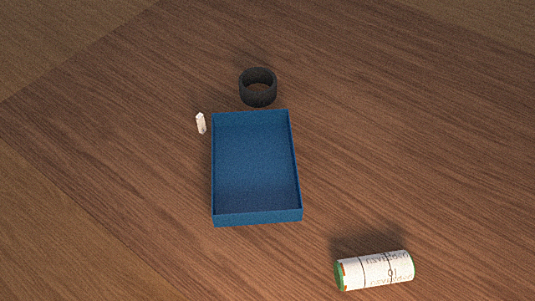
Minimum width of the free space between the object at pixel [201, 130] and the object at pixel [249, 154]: 1.7 cm
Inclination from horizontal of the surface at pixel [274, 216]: 90 degrees
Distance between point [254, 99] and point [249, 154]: 14.4 cm
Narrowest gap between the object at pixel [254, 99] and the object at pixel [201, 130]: 11.9 cm
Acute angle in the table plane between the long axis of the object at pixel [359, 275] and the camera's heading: 81 degrees
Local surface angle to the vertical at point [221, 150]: 90 degrees
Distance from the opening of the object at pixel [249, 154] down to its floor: 4.7 cm
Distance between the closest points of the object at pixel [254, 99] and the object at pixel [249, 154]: 5.1 cm
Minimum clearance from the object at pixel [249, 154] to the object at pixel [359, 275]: 10.6 cm
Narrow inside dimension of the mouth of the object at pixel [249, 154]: 16.8 cm
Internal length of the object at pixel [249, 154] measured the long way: 25.0 cm
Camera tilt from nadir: 36 degrees
